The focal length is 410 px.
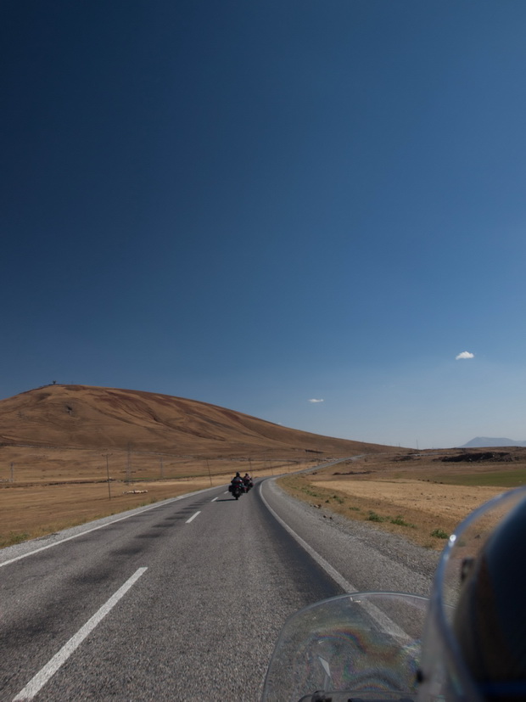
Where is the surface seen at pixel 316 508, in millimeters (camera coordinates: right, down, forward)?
(2374, 7066, 18297)

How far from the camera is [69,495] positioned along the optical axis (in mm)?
42781

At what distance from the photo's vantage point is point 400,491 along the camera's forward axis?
113 feet

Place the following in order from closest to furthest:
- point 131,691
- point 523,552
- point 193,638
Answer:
point 523,552 → point 131,691 → point 193,638

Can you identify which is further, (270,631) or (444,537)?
(444,537)

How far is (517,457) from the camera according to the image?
76562mm

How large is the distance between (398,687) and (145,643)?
326 centimetres

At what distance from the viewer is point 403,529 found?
12148mm

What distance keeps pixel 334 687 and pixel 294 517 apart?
44.7 feet

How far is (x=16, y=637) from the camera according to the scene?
4.58 metres

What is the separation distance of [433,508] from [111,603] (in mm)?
18535

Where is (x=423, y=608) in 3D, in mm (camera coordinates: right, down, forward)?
(1004, 1606, 2553)

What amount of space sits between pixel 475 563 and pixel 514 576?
0.19m

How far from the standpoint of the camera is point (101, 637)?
4473 millimetres

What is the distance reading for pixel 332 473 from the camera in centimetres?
7306

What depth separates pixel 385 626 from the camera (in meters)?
2.40

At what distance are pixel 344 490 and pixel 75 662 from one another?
111 ft

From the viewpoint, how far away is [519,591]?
98cm

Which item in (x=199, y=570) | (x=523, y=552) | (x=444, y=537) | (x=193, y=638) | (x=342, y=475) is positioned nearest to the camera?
(x=523, y=552)

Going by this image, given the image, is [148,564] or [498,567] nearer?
[498,567]

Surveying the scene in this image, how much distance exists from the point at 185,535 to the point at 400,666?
1005 cm

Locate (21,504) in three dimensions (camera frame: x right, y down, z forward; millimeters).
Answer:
(-20138, 12812, 34094)

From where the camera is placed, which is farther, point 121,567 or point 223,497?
point 223,497
